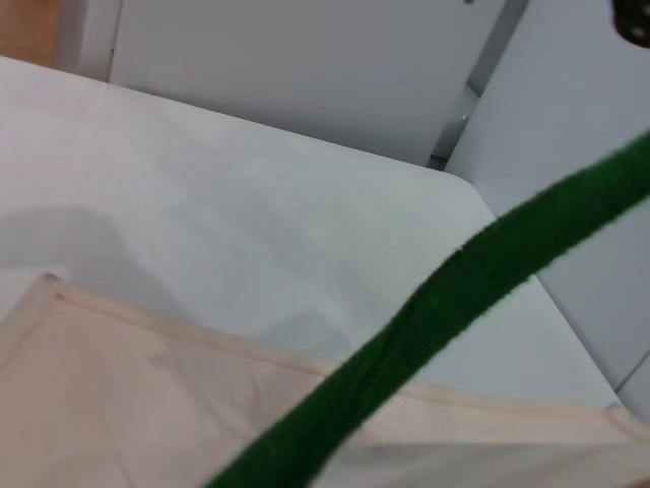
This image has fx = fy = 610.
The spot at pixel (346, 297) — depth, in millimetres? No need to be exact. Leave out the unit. 429
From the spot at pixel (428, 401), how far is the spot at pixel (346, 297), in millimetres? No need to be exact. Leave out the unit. 94
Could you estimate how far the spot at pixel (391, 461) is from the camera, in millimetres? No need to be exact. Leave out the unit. 324
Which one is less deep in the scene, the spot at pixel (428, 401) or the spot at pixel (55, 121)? spot at pixel (428, 401)
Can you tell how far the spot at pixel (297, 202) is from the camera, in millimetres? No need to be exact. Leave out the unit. 519
